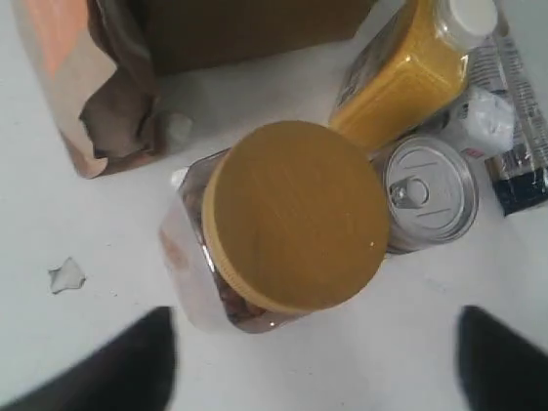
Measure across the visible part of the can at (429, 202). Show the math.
Physical size: about 7.3 cm
Opposite edges: (418, 136), (437, 244)
Apparent size = sqrt((437 - 418)^2 + (244 - 136)^2) = 110 px
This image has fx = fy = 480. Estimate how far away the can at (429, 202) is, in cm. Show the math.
Distance = focal length * physical size / apparent size = 480 * 7.3 / 110 = 31.9 cm
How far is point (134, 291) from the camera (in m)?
0.345
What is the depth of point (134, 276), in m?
0.347
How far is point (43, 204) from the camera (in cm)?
33.8
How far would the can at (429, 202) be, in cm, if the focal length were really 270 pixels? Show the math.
Distance = focal length * physical size / apparent size = 270 * 7.3 / 110 = 17.9 cm
